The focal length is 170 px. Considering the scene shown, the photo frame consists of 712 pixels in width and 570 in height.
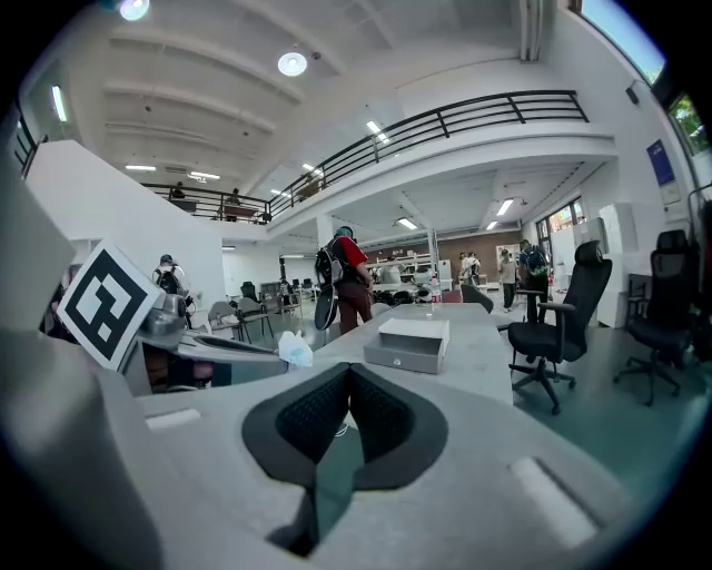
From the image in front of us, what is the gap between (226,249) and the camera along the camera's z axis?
4774 mm

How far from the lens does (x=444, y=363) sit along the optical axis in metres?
0.45

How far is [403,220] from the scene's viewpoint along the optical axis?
3.97 m

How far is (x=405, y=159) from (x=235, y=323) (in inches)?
147.45

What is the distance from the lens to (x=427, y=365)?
415 mm

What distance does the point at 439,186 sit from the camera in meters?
2.86

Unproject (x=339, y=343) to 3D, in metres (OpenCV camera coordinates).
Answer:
(-0.065, 0.274, 0.714)

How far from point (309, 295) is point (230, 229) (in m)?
3.28

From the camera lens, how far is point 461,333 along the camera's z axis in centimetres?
63.5

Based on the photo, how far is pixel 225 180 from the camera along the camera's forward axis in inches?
209.56

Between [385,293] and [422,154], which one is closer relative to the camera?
[422,154]

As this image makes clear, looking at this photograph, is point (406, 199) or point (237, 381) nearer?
point (237, 381)

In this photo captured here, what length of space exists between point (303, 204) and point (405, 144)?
2.49 metres

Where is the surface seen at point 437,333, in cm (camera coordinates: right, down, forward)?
(27.8, 17.4, 51.4)

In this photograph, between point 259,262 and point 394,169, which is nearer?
point 394,169

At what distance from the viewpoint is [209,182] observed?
4.90 m

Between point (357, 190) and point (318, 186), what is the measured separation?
1.49 m

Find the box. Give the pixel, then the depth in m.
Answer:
[411, 342], 0.558 m
